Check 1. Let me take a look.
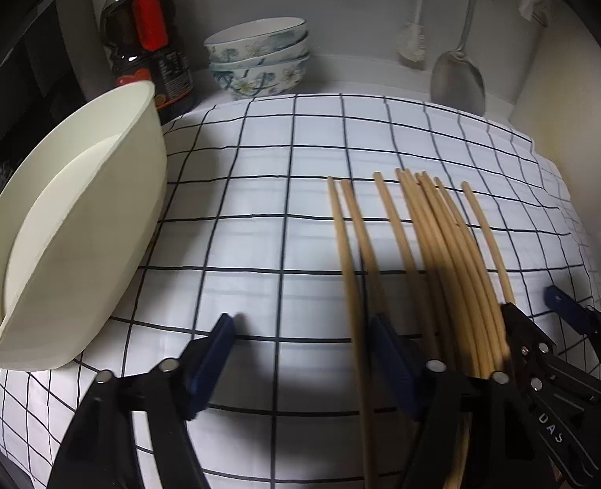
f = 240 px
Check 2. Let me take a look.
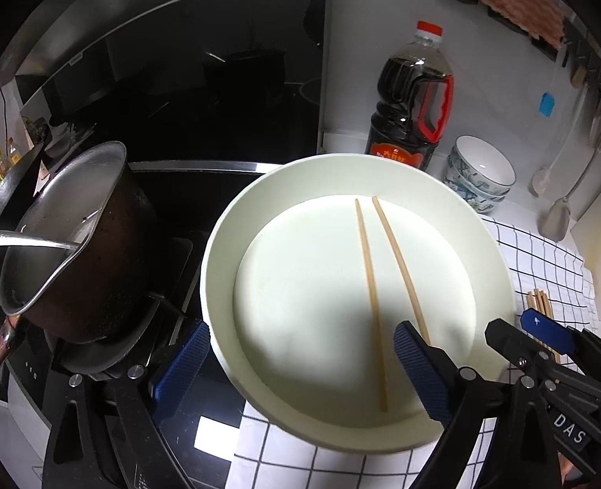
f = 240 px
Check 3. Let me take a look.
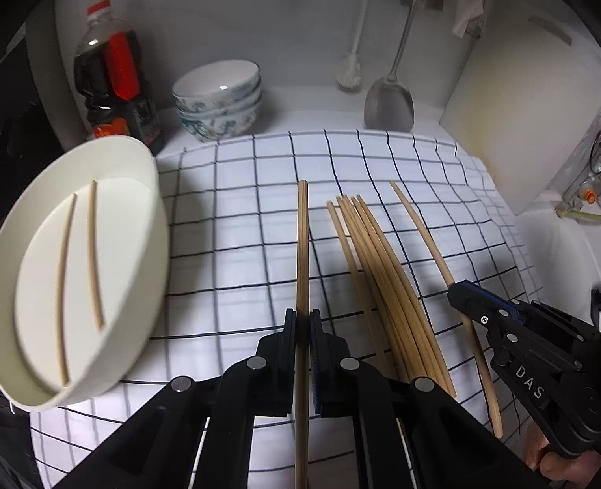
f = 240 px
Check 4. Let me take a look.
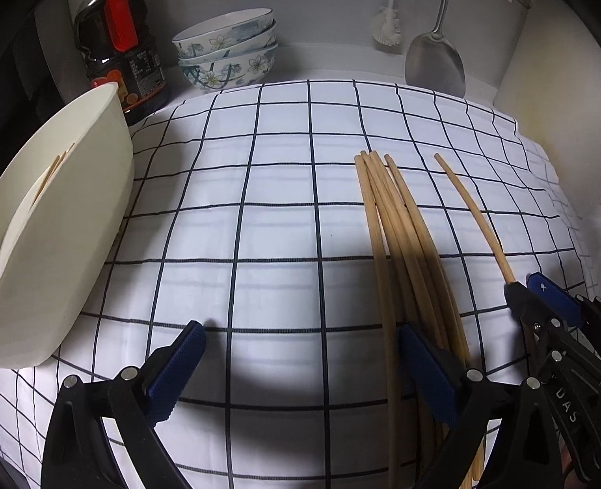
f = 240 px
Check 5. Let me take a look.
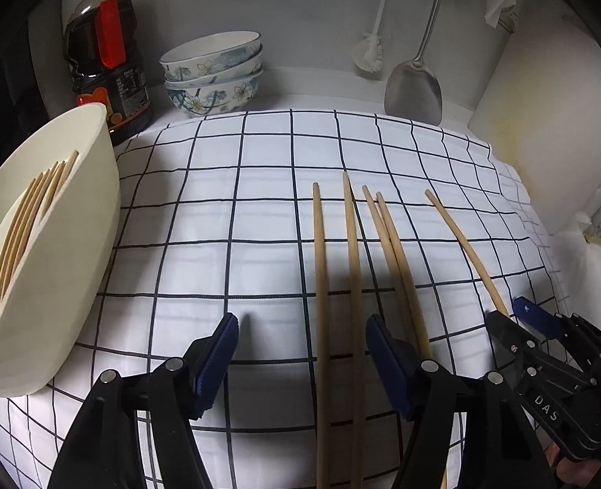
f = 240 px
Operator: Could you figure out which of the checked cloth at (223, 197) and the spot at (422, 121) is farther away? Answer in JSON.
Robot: {"estimate": "spot at (422, 121)"}
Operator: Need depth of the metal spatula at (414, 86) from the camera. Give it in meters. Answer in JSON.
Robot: {"estimate_m": 0.234}
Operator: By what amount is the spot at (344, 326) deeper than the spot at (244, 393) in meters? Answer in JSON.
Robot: {"estimate_m": 0.027}
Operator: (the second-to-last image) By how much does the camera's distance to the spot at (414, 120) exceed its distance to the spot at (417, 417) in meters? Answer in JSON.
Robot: {"estimate_m": 0.115}
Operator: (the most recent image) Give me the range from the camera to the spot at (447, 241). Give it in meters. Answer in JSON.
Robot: {"estimate_m": 0.181}
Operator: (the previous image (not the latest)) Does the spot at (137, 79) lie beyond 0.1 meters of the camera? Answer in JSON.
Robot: {"estimate": true}
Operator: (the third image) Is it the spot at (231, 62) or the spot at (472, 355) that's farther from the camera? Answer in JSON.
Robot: {"estimate": "spot at (231, 62)"}
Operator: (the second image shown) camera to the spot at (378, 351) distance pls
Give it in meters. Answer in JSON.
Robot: {"estimate_m": 0.194}
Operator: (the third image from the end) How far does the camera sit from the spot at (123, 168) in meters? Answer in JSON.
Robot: {"estimate_m": 0.220}
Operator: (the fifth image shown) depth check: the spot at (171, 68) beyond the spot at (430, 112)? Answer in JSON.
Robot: {"estimate": false}
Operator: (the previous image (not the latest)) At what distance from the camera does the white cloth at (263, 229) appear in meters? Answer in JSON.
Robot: {"estimate_m": 0.144}
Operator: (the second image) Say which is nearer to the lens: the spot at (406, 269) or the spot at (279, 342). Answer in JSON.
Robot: {"estimate": "spot at (279, 342)"}
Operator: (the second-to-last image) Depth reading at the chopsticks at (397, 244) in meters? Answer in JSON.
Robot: {"estimate_m": 0.136}
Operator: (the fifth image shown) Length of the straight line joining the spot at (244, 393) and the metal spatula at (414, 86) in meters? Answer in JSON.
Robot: {"estimate_m": 0.353}
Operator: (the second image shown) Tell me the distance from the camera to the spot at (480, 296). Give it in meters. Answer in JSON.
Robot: {"estimate_m": 0.211}
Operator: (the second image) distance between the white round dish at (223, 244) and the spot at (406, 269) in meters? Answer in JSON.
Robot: {"estimate_m": 0.188}
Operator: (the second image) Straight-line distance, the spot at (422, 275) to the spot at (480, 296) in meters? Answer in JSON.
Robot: {"estimate_m": 0.077}
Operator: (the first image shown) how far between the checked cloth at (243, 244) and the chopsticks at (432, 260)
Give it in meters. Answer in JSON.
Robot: {"estimate_m": 0.120}
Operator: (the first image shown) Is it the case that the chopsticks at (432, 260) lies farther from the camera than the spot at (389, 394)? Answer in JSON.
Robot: {"estimate": true}
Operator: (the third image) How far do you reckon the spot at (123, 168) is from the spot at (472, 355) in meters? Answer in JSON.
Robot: {"estimate_m": 0.436}
